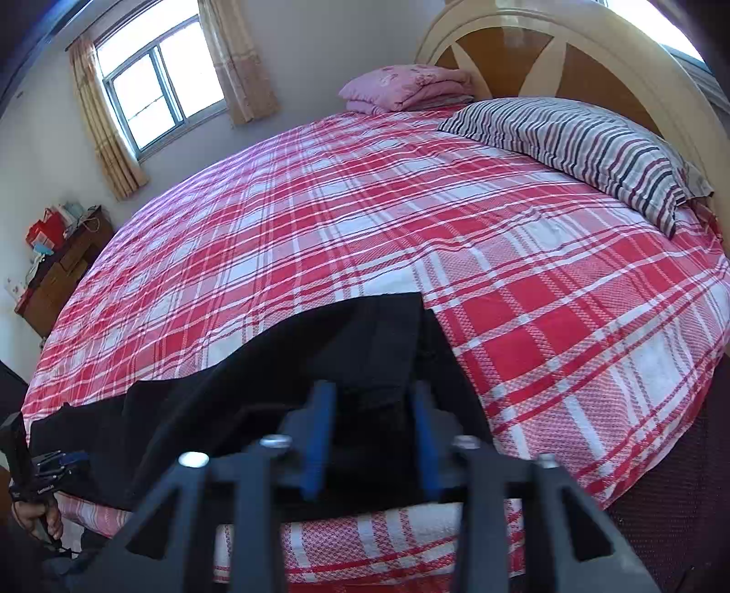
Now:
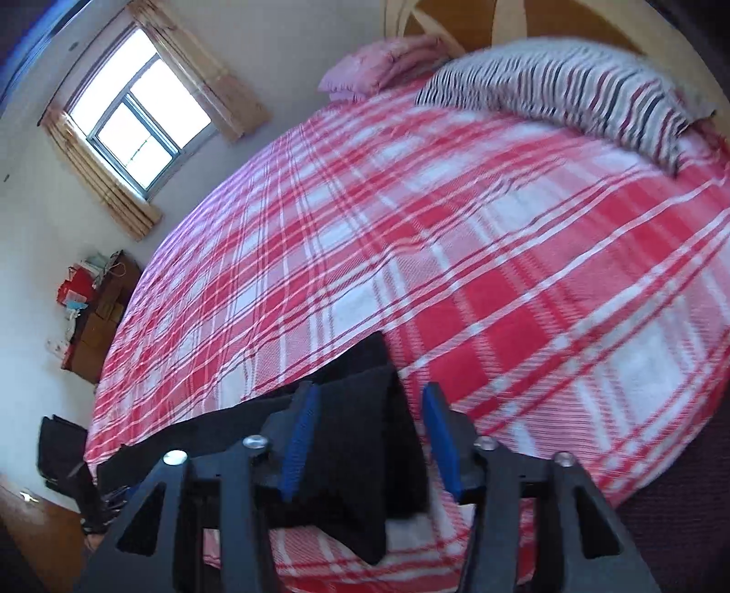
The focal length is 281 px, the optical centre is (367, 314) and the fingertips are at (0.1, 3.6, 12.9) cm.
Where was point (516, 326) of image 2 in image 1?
[562, 320]
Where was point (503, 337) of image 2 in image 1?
[551, 327]
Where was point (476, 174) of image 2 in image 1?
[504, 200]
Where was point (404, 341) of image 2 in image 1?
[452, 324]
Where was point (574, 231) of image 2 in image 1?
[596, 259]
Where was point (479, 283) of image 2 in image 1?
[522, 284]
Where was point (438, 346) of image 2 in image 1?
[491, 330]
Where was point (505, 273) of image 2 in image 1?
[544, 280]
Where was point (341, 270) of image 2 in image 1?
[370, 255]
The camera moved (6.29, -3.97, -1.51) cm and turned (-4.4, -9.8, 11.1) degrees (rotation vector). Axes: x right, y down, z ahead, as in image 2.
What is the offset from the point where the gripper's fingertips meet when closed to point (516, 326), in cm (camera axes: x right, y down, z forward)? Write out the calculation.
Match in image 1: (562, 320)
Lens distortion: too large to triangulate
Estimated depth ≈ 14.2 cm
Right of the camera ≈ 8.4 cm
Down from the camera ≈ 0.7 cm
From the fingertips = (right, down, depth) − fingertips = (8.4, 0.7, 14.2) − (0.1, 3.6, 12.9) = (8.3, -2.9, 1.3) cm
Between the fingers? no
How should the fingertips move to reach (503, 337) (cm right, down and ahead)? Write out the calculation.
Match in image 1: (551, 327)
Lens distortion: too large to triangulate
Estimated depth ≈ 14.3 cm
Right of the camera ≈ 7.5 cm
Down from the camera ≈ 1.3 cm
From the fingertips = (right, down, depth) − fingertips = (7.5, 1.3, 14.3) − (0.1, 3.6, 12.9) = (7.4, -2.3, 1.4) cm
Between the fingers? no
